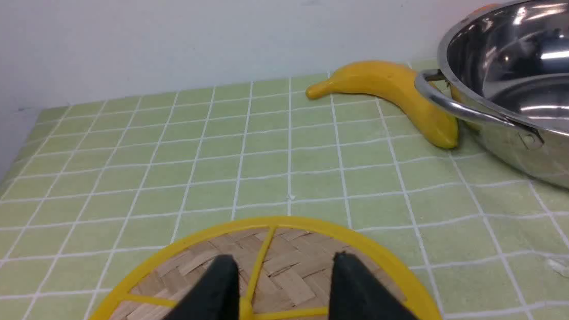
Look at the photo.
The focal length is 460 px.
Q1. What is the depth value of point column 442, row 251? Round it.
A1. 32 cm

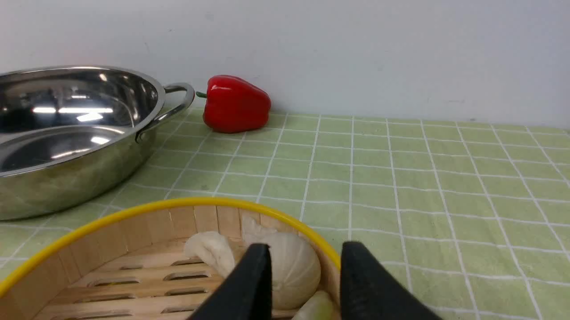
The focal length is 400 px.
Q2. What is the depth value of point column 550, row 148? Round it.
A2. 46 cm

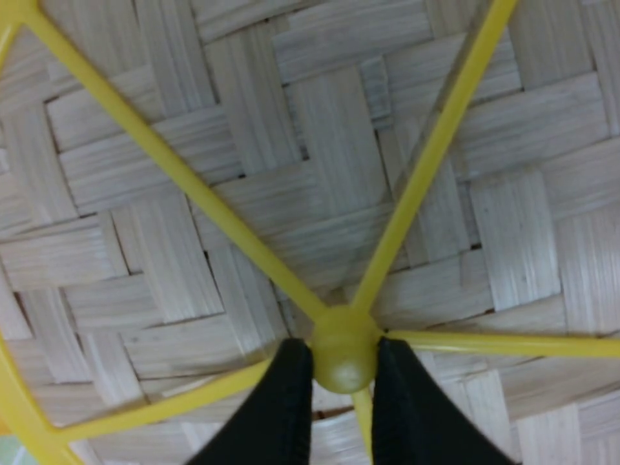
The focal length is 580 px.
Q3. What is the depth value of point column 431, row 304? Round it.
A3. 13 cm

